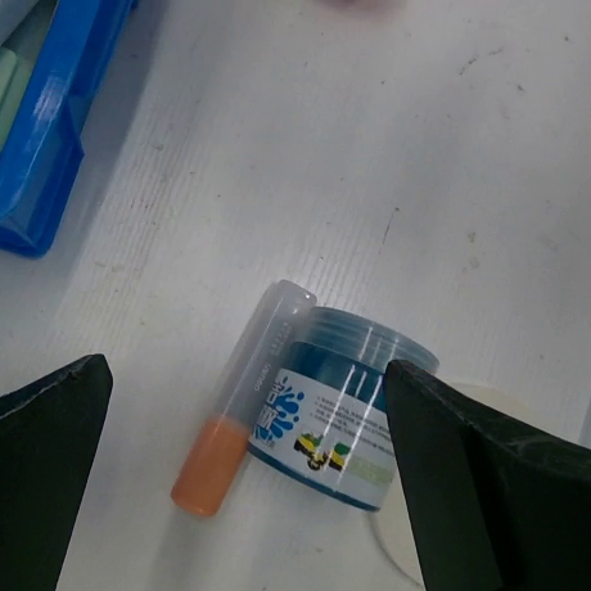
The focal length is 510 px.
[INFO] gripper approach offset of the blue tray located at (5, 202): 0.043 meters.
[INFO] L/R offset from the jaws to the round blue-lidded container located at (321, 429): Right by 0.028 meters.
[INFO] the blue tray located at (5, 202) left-right offset from the jaws: Left by 0.075 meters.
[INFO] the round blue-lidded container located at (321, 429) camera distance: 0.197 meters.
